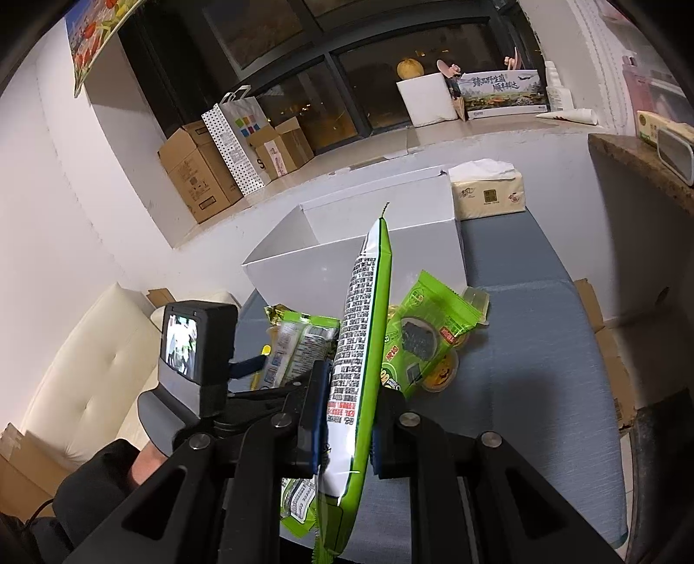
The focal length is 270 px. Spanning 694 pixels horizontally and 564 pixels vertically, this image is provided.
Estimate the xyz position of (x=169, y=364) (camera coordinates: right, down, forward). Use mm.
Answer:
(-136, 51, 174)

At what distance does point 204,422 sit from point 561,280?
1.320 feet

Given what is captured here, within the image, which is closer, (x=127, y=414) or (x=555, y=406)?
(x=555, y=406)

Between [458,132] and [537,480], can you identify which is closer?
[537,480]

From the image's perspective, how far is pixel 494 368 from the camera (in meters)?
0.23

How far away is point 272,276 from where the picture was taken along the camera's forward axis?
34.8 cm

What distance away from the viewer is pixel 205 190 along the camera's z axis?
890 millimetres

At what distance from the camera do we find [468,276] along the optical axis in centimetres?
33.4

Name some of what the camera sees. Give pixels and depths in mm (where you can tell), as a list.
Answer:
- cream sofa (87, 369)
- tissue pack (488, 193): 388 mm
- dark sleeve (87, 482)

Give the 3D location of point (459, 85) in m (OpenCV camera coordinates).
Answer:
(0.359, -0.654, 0.557)

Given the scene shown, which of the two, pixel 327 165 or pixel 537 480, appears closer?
pixel 537 480

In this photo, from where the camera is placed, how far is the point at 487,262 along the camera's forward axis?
1.112 feet

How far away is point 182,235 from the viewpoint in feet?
3.08

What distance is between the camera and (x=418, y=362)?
20.7 centimetres

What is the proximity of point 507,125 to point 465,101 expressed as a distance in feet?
0.77

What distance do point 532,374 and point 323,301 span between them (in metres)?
0.27

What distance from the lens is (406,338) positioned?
230 mm

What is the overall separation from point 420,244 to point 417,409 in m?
0.16
